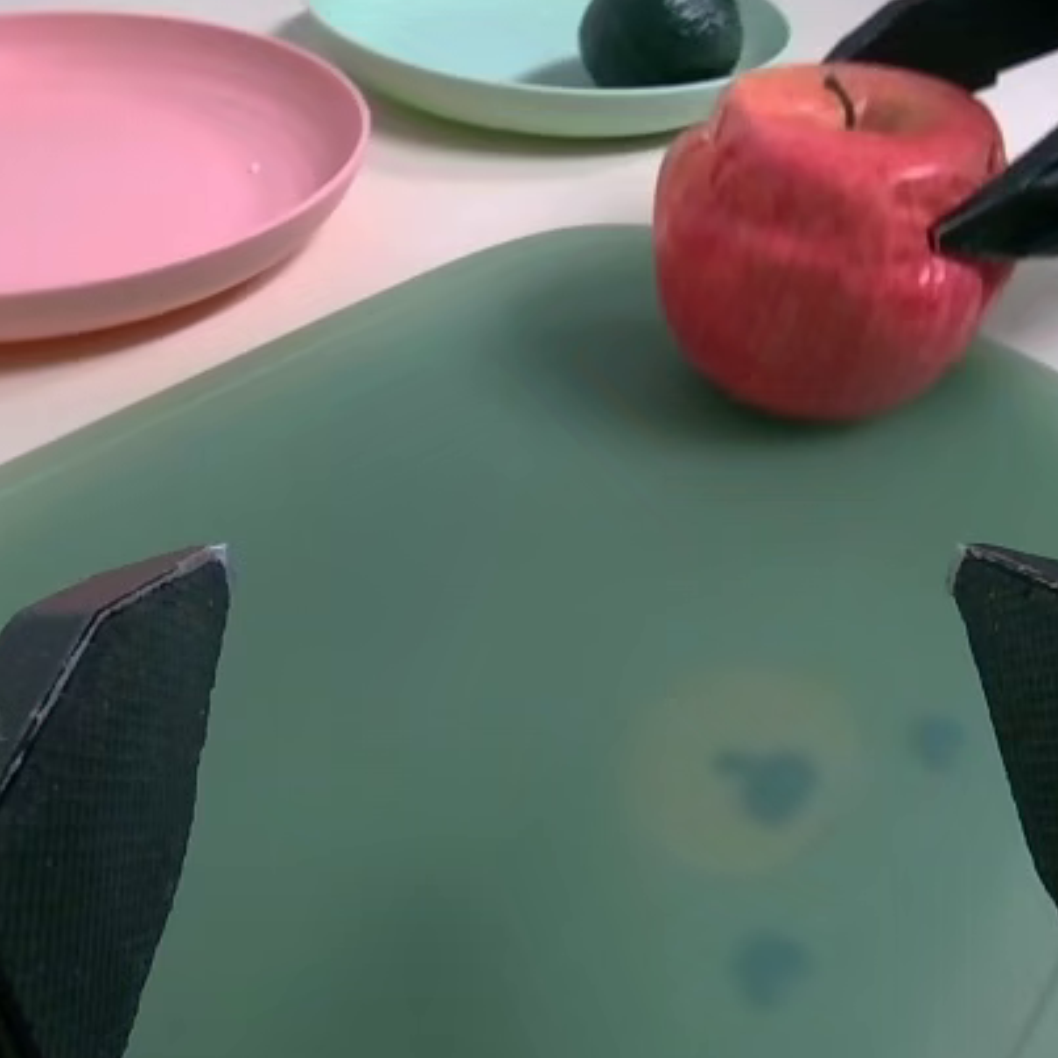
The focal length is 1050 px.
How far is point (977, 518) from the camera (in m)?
0.220
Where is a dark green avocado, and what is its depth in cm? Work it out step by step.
Location: (660, 27)
Endpoints: (582, 28), (736, 9)
Apparent size = √((736 − 582)² + (28 − 9)²) = 155 px
True size ≈ 5.4 cm
Distance = focal length × true size / apparent size = 1050 × 5.4 / 155 = 36.6 cm
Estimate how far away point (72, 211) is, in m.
0.299
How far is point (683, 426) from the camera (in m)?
0.239
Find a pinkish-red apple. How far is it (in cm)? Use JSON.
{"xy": [809, 297], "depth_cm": 20.6}
